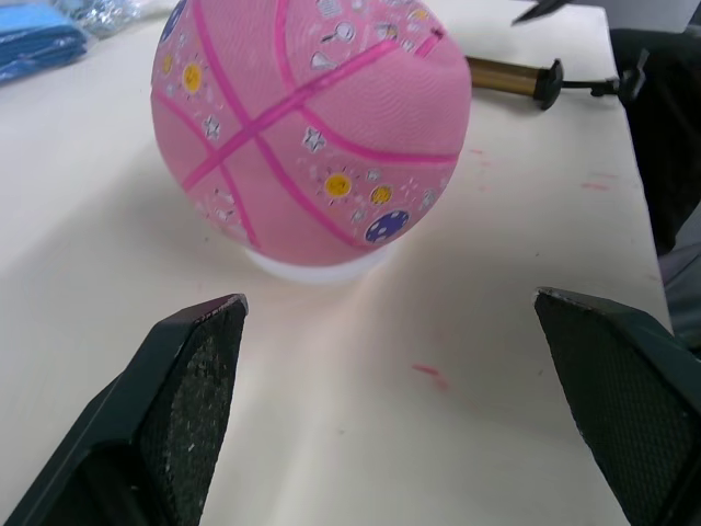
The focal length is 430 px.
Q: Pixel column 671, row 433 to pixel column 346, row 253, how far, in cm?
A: 15.0cm
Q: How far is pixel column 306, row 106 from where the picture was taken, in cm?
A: 14.4cm
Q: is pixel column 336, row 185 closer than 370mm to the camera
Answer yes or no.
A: yes
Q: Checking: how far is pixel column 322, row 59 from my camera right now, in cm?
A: 14.1cm
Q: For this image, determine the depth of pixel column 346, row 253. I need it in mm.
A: 200mm
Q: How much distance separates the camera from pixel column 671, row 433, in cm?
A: 6.1cm
